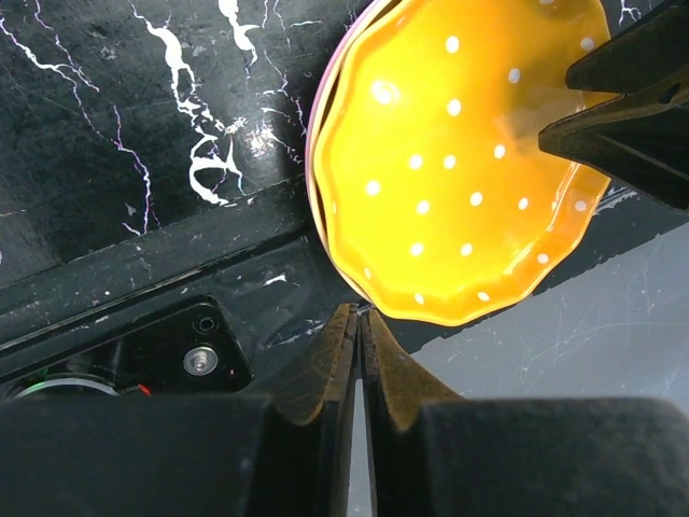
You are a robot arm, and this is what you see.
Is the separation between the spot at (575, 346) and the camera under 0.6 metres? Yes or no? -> Yes.
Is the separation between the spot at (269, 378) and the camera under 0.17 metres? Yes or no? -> Yes.
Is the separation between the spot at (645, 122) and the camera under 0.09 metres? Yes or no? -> No.
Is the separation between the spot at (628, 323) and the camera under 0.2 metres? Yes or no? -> No.
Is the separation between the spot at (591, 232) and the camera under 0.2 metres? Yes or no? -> No.
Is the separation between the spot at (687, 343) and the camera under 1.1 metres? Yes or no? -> Yes.
